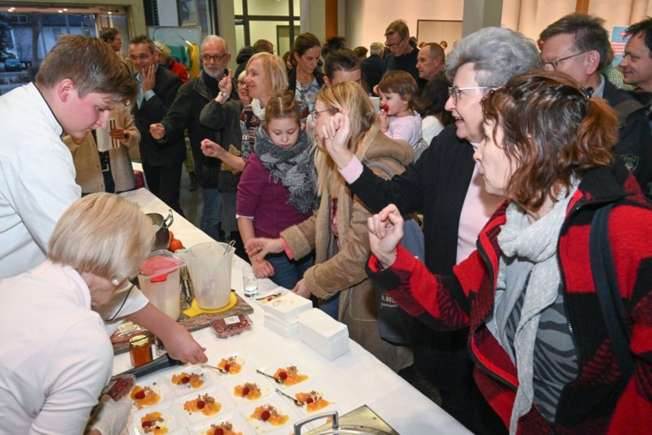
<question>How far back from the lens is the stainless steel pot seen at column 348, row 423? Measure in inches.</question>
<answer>Roughly 55.4 inches.</answer>
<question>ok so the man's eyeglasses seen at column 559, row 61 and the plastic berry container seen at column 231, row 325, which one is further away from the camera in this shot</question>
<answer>The man's eyeglasses.</answer>
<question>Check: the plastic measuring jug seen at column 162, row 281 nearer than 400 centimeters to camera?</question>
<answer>Yep.</answer>
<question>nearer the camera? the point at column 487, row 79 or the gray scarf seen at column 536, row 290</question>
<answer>The gray scarf seen at column 536, row 290.</answer>
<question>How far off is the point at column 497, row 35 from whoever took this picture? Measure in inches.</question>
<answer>Roughly 65.3 inches.</answer>
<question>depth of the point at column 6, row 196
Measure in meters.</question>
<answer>Roughly 1.602 meters.</answer>
